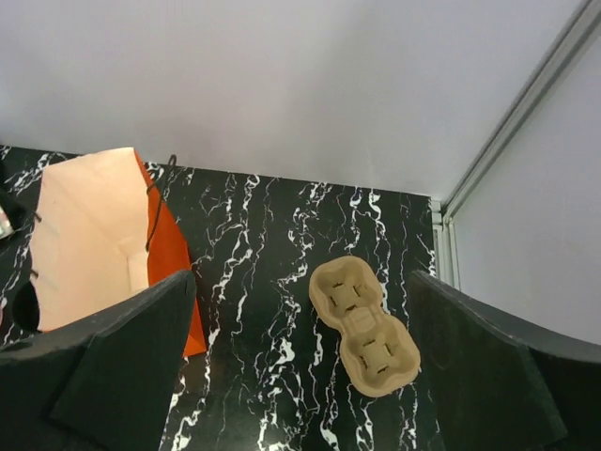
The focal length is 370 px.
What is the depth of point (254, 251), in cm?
69.9
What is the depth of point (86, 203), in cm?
45.9
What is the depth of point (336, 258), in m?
0.698
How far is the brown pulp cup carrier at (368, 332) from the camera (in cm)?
57.2
